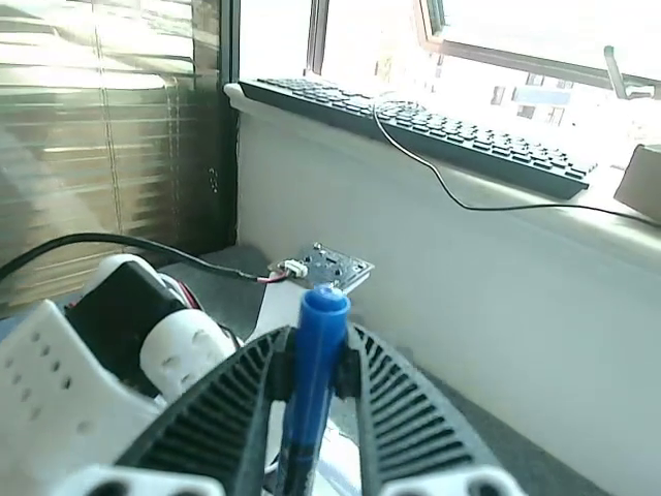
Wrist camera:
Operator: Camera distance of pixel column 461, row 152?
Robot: It's 454 mm away.
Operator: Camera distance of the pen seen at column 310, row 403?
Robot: It's 123 mm away.
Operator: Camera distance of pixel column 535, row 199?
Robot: It's 415 mm away.
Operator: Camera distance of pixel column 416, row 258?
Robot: It's 564 mm away.
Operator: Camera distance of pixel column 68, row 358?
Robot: It's 142 mm away.
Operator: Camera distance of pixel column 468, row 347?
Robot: It's 552 mm away.
